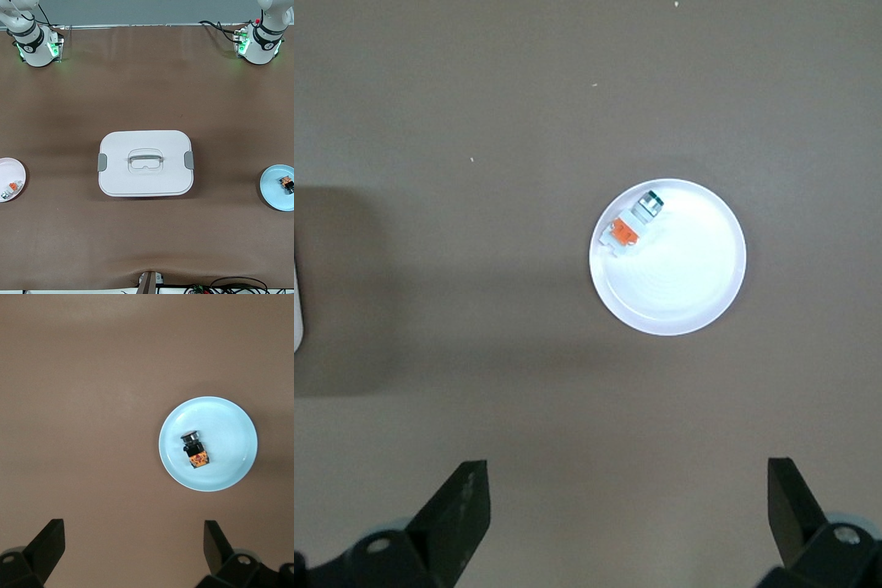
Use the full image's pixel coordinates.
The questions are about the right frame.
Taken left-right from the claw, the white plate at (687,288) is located 4.9 cm to the right.
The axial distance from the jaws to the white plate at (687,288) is 42.1 cm.
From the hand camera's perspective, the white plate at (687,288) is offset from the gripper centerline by 2.0 cm up.
